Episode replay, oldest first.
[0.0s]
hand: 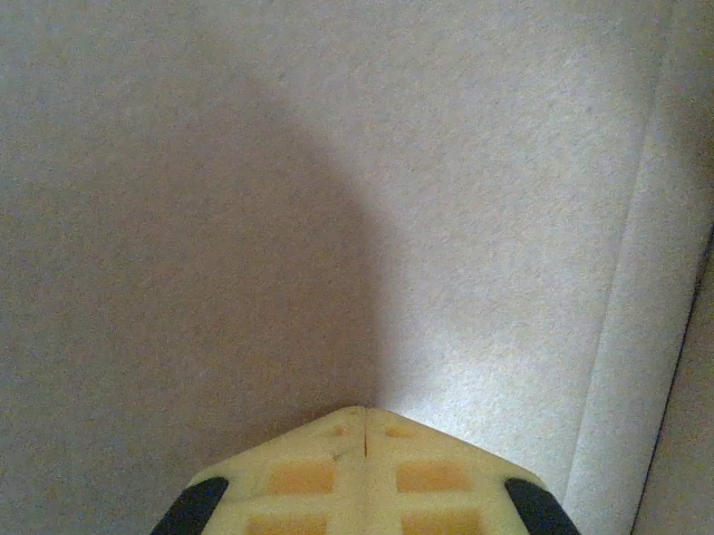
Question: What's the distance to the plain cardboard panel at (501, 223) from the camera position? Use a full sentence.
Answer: From the lens, the plain cardboard panel at (501, 223) is about 10.2cm away.

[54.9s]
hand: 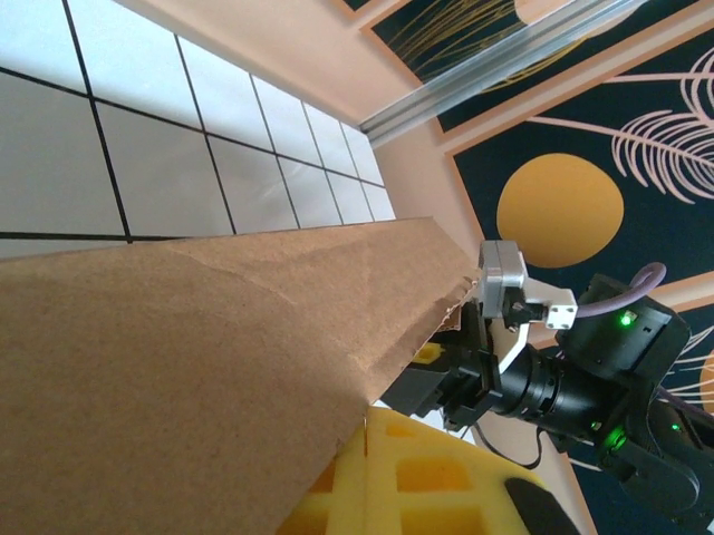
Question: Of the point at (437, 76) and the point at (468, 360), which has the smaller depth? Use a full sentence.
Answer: Between the point at (468, 360) and the point at (437, 76), the nearer to the camera turns out to be the point at (468, 360).

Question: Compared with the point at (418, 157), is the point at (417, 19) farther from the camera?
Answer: no

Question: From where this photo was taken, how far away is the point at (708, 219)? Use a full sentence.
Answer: The point at (708, 219) sits 59.7cm from the camera.

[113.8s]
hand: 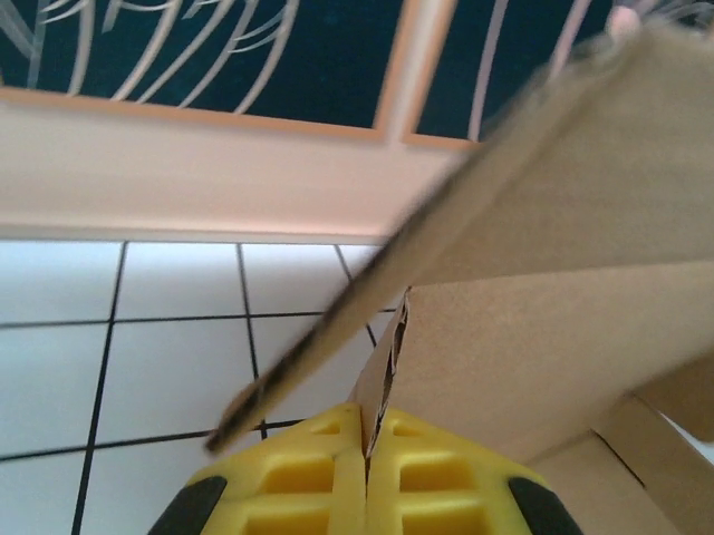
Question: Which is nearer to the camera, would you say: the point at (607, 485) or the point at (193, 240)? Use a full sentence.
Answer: Between the point at (607, 485) and the point at (193, 240), the lens is nearest to the point at (607, 485).

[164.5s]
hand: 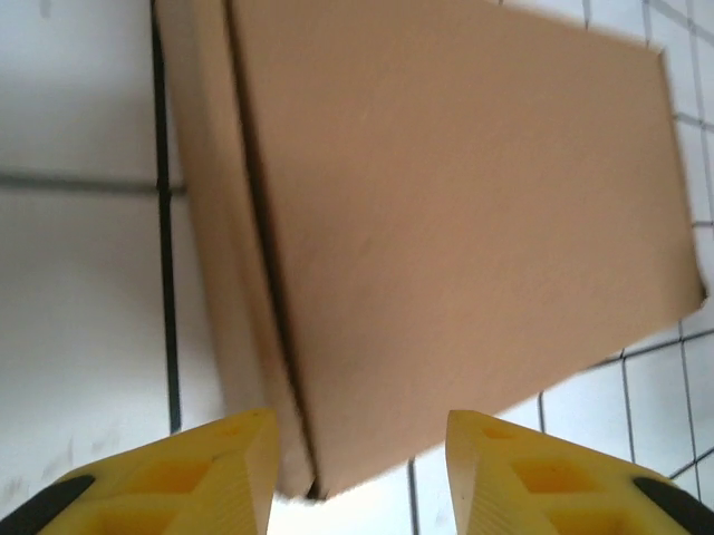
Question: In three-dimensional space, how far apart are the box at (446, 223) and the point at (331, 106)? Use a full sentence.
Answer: In the real scene, the box at (446, 223) and the point at (331, 106) are separated by 5.4cm, point to point.

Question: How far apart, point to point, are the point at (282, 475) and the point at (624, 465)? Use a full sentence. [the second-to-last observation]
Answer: A string stretched from the point at (282, 475) to the point at (624, 465) would measure 32.0cm.

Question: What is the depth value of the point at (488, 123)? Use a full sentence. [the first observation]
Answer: The distance from the camera to the point at (488, 123) is 9.6cm.

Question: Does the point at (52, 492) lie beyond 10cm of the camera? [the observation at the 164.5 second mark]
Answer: no

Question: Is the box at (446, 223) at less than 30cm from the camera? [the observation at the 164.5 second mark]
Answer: yes

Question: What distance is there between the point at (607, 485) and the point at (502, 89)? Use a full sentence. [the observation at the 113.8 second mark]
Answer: The segment joining the point at (607, 485) and the point at (502, 89) has a length of 36.4cm.

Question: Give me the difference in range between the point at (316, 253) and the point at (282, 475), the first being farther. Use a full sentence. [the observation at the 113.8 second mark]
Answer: The distance from the camera to the point at (316, 253) exceeds that to the point at (282, 475) by 37.3cm.

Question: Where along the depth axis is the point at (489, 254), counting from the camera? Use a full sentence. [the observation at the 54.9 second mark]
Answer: The point at (489, 254) appears at a camera distance of 29.0cm.

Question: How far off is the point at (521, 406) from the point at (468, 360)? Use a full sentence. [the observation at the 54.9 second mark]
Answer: The point at (521, 406) lies at a distance from the point at (468, 360) of about 7.2cm.

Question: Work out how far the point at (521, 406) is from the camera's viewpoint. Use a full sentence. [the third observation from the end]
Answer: The point at (521, 406) sits 32.0cm from the camera.

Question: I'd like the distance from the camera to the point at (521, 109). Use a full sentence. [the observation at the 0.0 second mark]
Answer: The point at (521, 109) is at a depth of 9.8cm.

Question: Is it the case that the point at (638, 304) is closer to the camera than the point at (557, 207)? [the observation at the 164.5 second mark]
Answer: no

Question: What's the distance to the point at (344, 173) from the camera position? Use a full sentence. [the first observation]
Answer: Looking through the camera, the point at (344, 173) is about 8.3cm away.

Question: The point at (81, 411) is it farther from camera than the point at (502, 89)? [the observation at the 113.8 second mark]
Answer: no

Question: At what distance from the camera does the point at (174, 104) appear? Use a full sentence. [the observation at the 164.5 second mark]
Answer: The point at (174, 104) is at a depth of 15.2cm.

